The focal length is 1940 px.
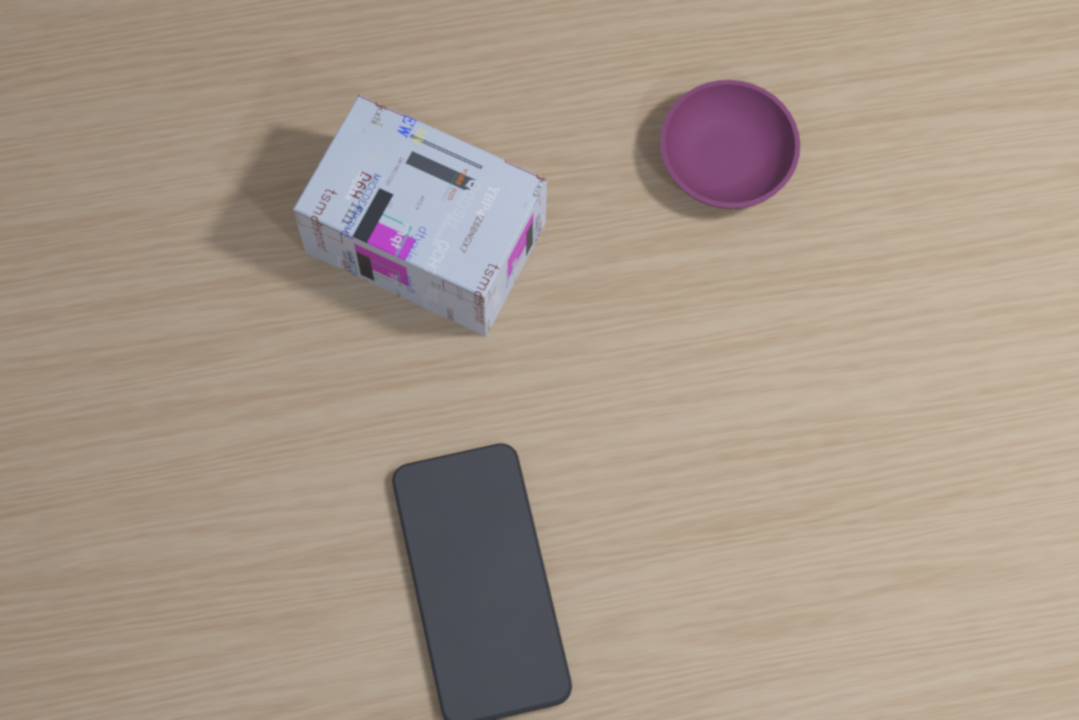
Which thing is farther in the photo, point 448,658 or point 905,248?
point 905,248

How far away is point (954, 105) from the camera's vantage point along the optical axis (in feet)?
3.83

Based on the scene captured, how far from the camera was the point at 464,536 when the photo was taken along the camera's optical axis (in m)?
1.07

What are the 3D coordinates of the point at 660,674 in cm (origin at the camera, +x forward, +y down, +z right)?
(105.8, 17.1, 6.6)

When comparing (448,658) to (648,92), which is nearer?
(448,658)

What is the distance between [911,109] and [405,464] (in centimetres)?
37.3

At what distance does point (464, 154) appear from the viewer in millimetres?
1082

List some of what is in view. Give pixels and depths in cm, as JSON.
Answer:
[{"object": "bowl", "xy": [730, 144], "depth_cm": 115.4}]

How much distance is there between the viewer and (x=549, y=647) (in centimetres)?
105.3

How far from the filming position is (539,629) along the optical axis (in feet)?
3.47

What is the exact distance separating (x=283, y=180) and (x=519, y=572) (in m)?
0.28

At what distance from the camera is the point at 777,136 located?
1.15 m

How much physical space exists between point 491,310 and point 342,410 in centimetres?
10.2

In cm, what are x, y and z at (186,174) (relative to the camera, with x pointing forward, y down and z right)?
(114.9, -11.0, -20.8)

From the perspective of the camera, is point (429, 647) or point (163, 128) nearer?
point (429, 647)

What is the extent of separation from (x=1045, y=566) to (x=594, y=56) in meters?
0.40

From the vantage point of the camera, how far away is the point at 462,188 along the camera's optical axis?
1.08 metres

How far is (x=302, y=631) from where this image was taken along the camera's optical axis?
3.488ft
